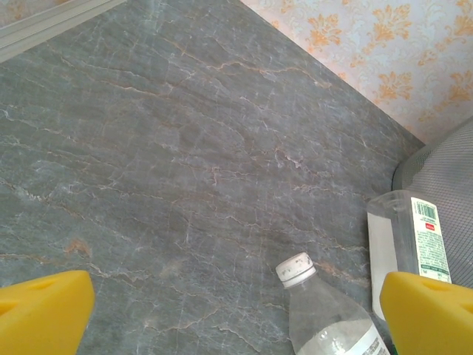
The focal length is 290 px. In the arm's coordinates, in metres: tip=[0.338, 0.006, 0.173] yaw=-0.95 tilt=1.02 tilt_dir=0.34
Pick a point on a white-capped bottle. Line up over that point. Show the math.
White-capped bottle: pixel (329, 325)
Where the gripper would land: (152, 316)
Offset right in the image ~ 0.124 m
Offset up in the image ~ -0.006 m
Image right, in the arm's axes = (cos(yaw), sin(yaw)) = (cos(-0.95), sin(-0.95)) = (0.582, -0.813)
Image up, in the arm's axes = (-sin(yaw), cos(yaw)) = (0.813, 0.582)
Move = offset right * image right + offset up * image up = 0.124 * (0.582, -0.813) + (-0.006) * (0.813, 0.582) = (0.067, -0.104) m
New position = tip + move = (0.338, 0.006) + (0.067, -0.104) = (0.405, -0.098) m
Length of the move = sqrt(0.067**2 + (-0.104)**2) = 0.124 m
Lined up before the move (within 0.02 m)? 0.124 >= 0.02, so no
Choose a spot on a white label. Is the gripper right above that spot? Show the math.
White label: pixel (429, 240)
Where the gripper would land: (152, 316)
Offset right in the image ~ 0.248 m
Offset up in the image ~ 0.068 m
Image right, in the arm's axes = (cos(yaw), sin(yaw)) = (cos(-0.95), sin(-0.95)) = (0.582, -0.813)
Image up, in the arm's axes = (-sin(yaw), cos(yaw)) = (0.813, 0.582)
Move = offset right * image right + offset up * image up = 0.248 * (0.582, -0.813) + 0.068 * (0.813, 0.582) = (0.200, -0.162) m
New position = tip + move = (0.338, 0.006) + (0.200, -0.162) = (0.538, -0.156) m
Length of the move = sqrt(0.200**2 + (-0.162)**2) = 0.257 m
Lined up (within 0.02 m)? 0.257 >= 0.02, so no
